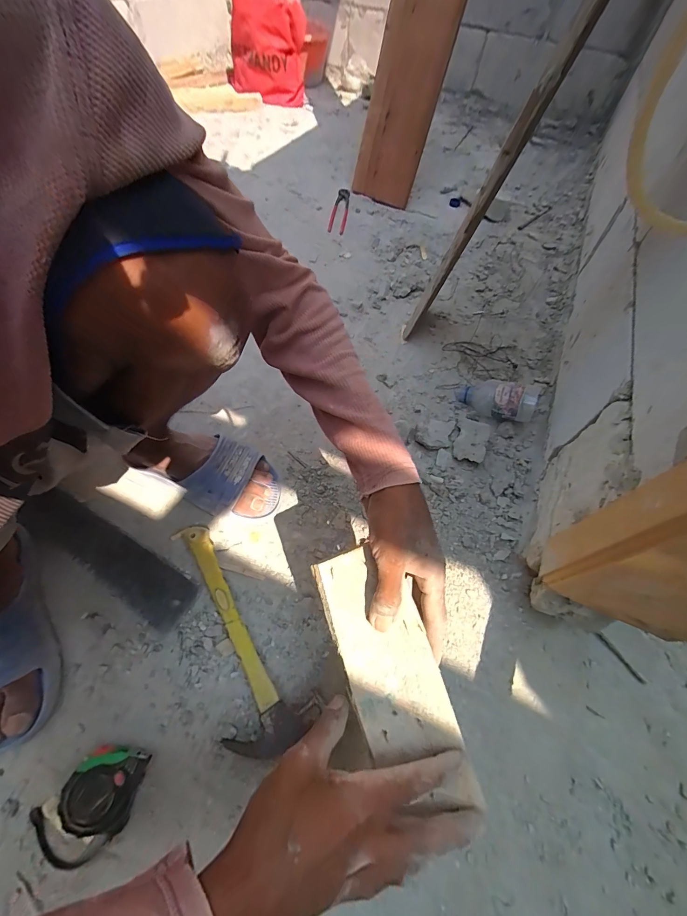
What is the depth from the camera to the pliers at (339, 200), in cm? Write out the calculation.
Edges: (349, 190), (339, 235)
Physical size across the view ≈ 13.0 cm
Apparent size = √((349 − 339)² + (235 − 190)²) = 46 px
Focal length ≈ 350 px
Depth = focal length × physical size ÷ apparent size = 350 × 13.0 ÷ 46 = 98.9 cm
